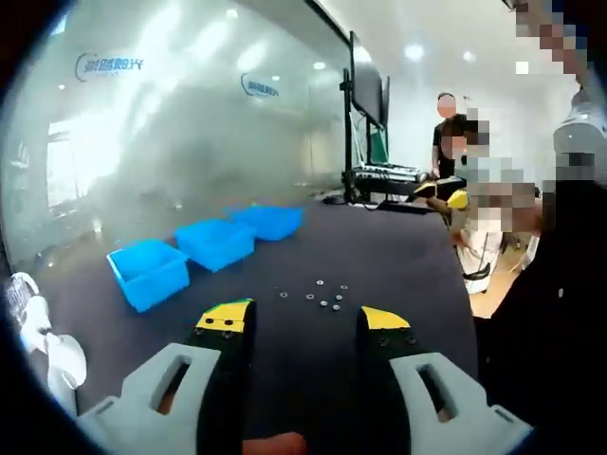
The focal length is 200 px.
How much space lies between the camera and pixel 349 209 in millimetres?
743

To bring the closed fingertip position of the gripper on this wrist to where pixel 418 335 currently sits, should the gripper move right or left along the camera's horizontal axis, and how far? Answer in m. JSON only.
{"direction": "right", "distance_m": 0.122}

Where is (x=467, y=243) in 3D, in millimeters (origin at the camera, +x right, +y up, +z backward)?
(761, -118, -745)

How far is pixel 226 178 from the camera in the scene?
26.30 inches

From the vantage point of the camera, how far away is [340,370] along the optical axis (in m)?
0.143

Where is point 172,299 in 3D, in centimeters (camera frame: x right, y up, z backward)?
(-20.3, -11.9, -22.9)

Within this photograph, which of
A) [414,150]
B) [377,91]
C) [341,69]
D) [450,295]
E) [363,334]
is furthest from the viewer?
[414,150]

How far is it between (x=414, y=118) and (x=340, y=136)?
1.846 metres

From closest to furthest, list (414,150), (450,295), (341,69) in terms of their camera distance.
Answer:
1. (450,295)
2. (341,69)
3. (414,150)

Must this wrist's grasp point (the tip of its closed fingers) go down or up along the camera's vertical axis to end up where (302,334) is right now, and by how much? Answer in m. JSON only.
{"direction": "down", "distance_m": 0.074}

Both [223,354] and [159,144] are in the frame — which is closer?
[223,354]

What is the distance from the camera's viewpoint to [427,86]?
6.661 ft

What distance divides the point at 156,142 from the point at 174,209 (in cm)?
21.0

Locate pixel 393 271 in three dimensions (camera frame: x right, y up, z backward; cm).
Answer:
(13.9, -8.8, -30.6)

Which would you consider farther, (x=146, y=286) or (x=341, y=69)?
(x=341, y=69)

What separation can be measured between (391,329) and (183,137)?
0.659 metres

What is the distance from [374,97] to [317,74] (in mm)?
473

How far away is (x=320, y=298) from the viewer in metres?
0.253

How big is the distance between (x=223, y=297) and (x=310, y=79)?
126.3 cm

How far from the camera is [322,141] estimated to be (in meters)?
1.266

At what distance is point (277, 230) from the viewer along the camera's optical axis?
1.484 feet

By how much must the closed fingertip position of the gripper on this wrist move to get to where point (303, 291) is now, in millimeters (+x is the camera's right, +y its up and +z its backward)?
(-6, -52, -146)

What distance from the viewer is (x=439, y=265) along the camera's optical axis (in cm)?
30.3

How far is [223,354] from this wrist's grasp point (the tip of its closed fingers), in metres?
0.073

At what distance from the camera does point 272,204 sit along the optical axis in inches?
35.80

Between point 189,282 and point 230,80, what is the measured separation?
70.3 cm

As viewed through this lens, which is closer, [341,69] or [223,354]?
[223,354]
